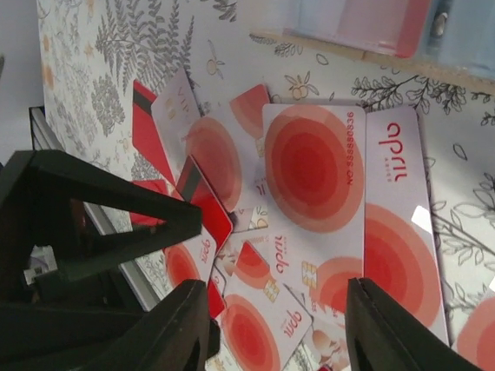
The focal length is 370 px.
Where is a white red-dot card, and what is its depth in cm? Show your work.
Pixel: (314, 134)
Endpoints: (314, 105), (314, 300)
Size in pixels = 300 - 105 = 195 px
True size ≈ 8.6 cm
Depth = focal length · true size / size in pixels = 370 · 8.6 / 195 = 16.3 cm
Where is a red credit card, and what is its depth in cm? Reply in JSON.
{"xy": [194, 188], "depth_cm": 22.5}
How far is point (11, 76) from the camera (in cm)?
50.5
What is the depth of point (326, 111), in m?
0.145
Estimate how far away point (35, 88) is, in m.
0.534
